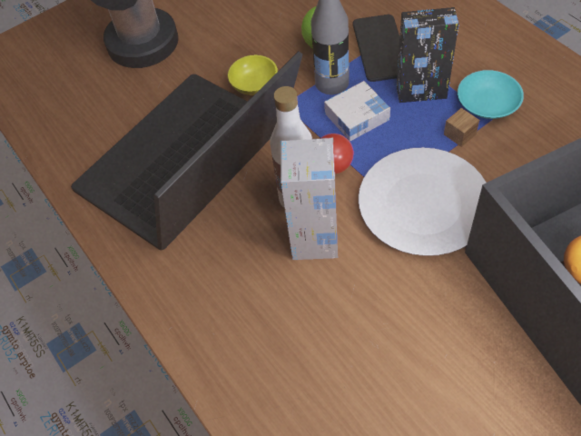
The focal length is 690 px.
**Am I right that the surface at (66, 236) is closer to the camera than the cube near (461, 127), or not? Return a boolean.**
false

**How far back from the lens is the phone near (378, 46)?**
1.252 m

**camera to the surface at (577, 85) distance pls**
1.177 m

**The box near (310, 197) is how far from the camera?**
0.898 m

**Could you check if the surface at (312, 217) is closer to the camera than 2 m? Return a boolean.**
true

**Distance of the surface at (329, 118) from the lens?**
1.174 m

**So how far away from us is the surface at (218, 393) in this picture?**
0.929 m

